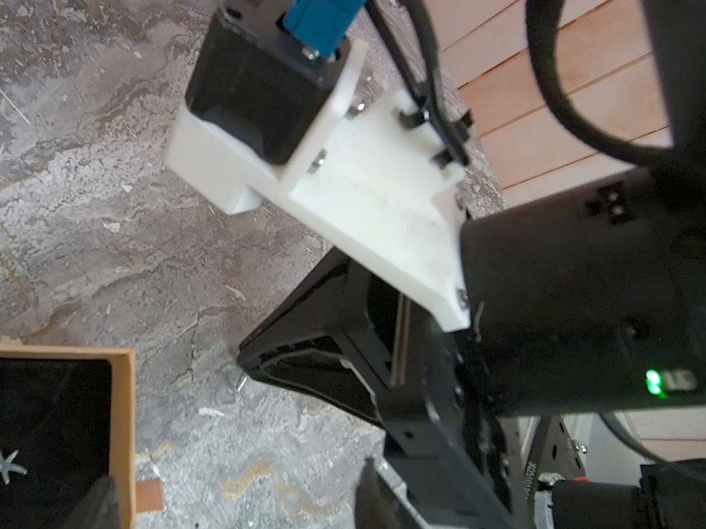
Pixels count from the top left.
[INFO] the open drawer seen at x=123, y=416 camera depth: 5 inches
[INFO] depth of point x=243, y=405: 8 inches
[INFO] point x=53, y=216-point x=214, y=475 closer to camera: point x=53, y=216
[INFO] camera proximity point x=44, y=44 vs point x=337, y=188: point x=337, y=188
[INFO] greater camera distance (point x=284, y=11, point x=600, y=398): point x=600, y=398
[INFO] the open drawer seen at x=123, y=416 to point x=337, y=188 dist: 4 inches
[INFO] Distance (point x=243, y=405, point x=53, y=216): 4 inches
